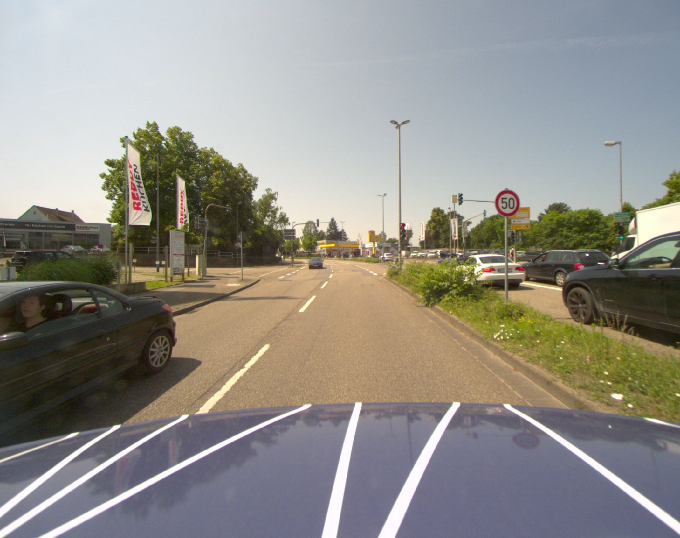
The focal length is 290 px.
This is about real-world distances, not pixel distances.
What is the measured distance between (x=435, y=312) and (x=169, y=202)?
1817 inches

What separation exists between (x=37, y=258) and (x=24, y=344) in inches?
1036

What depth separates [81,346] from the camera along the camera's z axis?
3151mm

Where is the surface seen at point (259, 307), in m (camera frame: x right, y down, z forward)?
(-2.64, 1.27, 9.96)

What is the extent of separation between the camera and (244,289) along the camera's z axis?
14930 millimetres

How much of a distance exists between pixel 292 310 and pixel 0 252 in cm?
6083

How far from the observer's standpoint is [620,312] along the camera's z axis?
446 centimetres

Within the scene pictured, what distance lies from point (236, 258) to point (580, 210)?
60894 millimetres

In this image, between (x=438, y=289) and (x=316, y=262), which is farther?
(x=316, y=262)

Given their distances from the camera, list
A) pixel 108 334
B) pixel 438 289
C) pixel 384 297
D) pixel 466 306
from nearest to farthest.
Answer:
1. pixel 108 334
2. pixel 466 306
3. pixel 438 289
4. pixel 384 297

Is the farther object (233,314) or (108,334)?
(233,314)

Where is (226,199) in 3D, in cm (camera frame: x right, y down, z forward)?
(-1986, -1234, 5228)

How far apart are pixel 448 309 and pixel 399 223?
12.6 metres

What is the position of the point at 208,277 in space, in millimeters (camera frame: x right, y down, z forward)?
(-9369, 593, 21624)

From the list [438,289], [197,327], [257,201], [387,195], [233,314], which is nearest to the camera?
[197,327]

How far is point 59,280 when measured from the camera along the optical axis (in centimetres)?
949

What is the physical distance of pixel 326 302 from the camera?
10.2 meters

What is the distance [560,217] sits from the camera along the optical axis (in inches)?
1901

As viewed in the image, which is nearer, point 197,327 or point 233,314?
point 197,327

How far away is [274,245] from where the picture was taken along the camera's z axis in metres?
55.1

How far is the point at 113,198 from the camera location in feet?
138

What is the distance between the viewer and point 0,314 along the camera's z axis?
9.17ft

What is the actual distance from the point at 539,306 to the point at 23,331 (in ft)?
32.7
